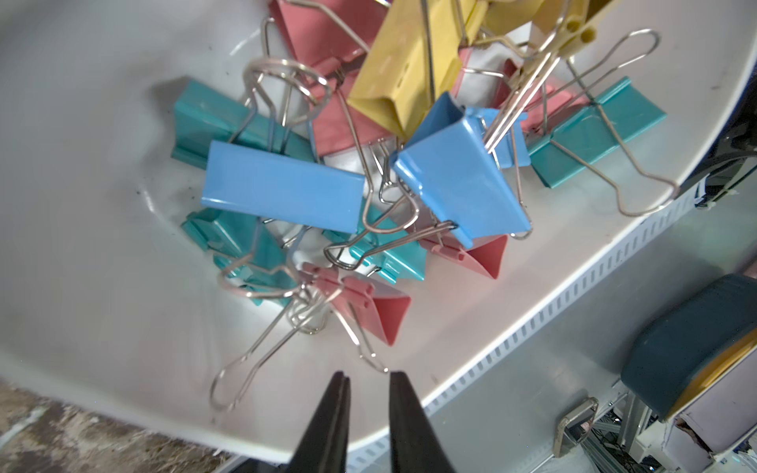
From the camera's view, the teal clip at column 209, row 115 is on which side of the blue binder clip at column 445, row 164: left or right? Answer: Left
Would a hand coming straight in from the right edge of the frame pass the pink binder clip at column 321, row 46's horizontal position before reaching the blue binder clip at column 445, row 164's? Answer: No
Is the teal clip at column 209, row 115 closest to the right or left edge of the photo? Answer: Left
